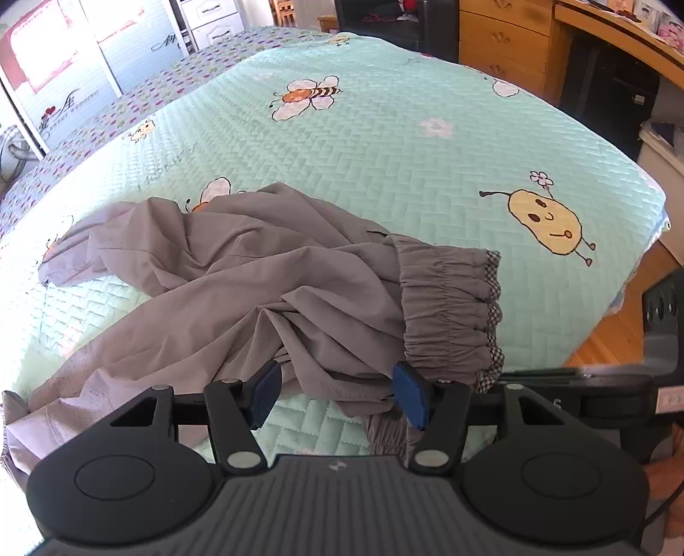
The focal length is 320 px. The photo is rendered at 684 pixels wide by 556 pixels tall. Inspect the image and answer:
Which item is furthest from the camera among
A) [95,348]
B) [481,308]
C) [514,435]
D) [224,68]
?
[224,68]

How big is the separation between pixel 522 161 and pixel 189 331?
42.2cm

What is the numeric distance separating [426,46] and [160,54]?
1.808m

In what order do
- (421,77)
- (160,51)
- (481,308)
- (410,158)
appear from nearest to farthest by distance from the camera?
(481,308) → (410,158) → (421,77) → (160,51)

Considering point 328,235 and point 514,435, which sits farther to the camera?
point 328,235

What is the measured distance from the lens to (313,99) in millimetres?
495

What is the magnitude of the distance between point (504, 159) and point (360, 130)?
202 mm

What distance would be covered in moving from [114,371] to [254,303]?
164 mm

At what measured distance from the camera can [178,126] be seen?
1.844ft

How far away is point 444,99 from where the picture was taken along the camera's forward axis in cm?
42.9

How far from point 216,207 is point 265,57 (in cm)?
66.3

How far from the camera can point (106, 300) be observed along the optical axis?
32.4 cm

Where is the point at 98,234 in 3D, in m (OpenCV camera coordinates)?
(-0.319, -0.075, 0.333)

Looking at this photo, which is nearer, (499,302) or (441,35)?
(499,302)

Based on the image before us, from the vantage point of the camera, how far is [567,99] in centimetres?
83.9

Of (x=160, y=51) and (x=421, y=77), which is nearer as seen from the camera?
(x=421, y=77)

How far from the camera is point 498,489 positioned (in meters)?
0.047

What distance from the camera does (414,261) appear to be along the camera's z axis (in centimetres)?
16.1

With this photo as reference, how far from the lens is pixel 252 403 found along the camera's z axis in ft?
0.310

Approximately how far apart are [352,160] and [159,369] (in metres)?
0.319

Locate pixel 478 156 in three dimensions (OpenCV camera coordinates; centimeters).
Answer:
(17.7, -16.7, 34.4)

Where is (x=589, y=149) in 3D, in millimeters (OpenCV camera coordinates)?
(370, -206, 320)

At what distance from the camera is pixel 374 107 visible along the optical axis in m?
0.443
